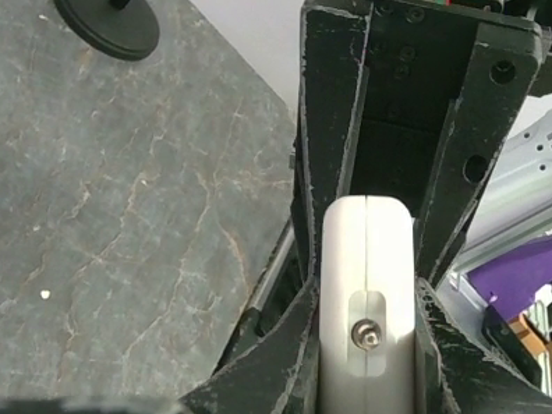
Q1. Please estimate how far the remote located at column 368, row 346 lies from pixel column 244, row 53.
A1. 78.9 cm

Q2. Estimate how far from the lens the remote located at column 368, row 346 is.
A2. 10.4 cm

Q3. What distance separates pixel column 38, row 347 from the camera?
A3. 45.7 cm

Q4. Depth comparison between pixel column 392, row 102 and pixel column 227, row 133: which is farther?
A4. pixel column 227, row 133

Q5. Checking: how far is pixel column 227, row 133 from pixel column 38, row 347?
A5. 34.9 cm

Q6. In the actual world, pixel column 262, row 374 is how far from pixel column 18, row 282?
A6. 42.5 cm

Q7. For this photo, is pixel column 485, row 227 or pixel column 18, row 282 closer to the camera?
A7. pixel column 18, row 282

